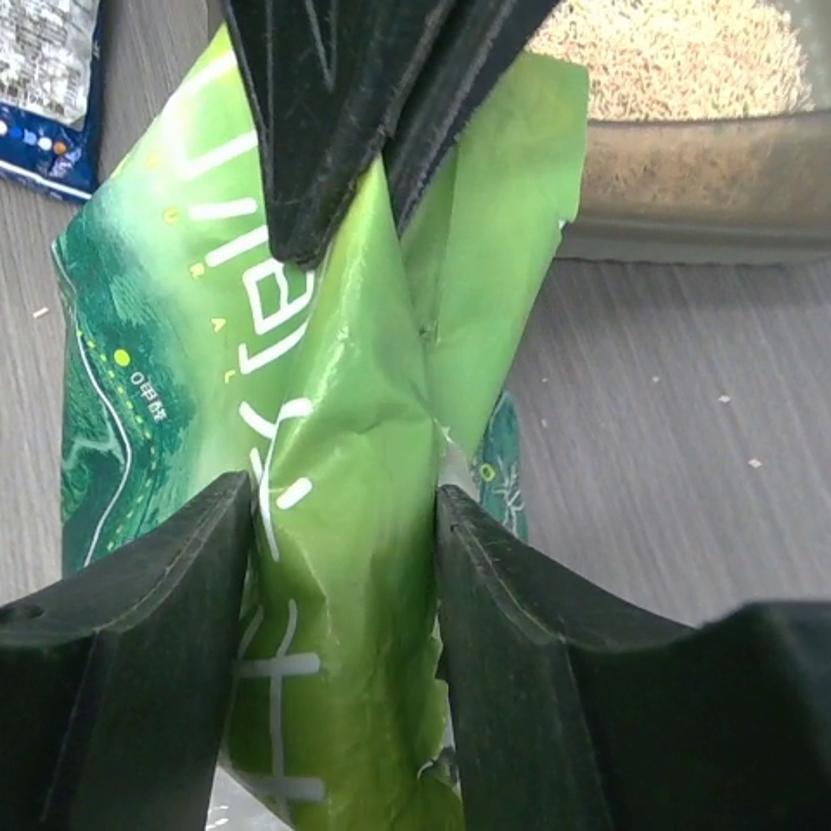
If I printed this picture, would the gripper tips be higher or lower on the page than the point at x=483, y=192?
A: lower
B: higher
A
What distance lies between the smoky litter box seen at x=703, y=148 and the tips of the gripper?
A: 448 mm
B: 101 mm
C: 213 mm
C
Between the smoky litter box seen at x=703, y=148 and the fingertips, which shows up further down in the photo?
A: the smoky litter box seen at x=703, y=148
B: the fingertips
B
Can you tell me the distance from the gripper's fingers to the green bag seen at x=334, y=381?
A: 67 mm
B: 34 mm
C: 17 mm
B
